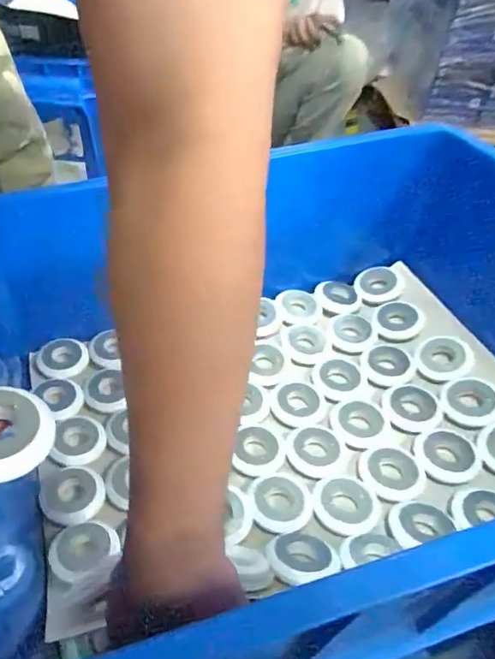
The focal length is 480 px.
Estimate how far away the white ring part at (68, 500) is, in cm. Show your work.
Edge pixels: (39, 497), (105, 497)
True size ~ 6.1 cm
Apparent size = 105 - 39 = 66 px
Depth = focal length * true size / apparent size = 480 * 6.1 / 66 = 44.4 cm
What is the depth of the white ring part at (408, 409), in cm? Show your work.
Edge pixels: (382, 409), (440, 409)
True size ~ 6.1 cm
Apparent size = 440 - 382 = 58 px
Depth = focal length * true size / apparent size = 480 * 6.1 / 58 = 50.5 cm
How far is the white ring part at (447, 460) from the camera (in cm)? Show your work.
Edge pixels: (415, 457), (478, 457)
True size ~ 6.0 cm
Apparent size = 478 - 415 = 63 px
Depth = focal length * true size / apparent size = 480 * 6.0 / 63 = 45.7 cm
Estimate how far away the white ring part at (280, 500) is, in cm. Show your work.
Edge pixels: (252, 504), (311, 504)
True size ~ 5.5 cm
Apparent size = 311 - 252 = 59 px
Depth = focal length * true size / apparent size = 480 * 5.5 / 59 = 44.7 cm
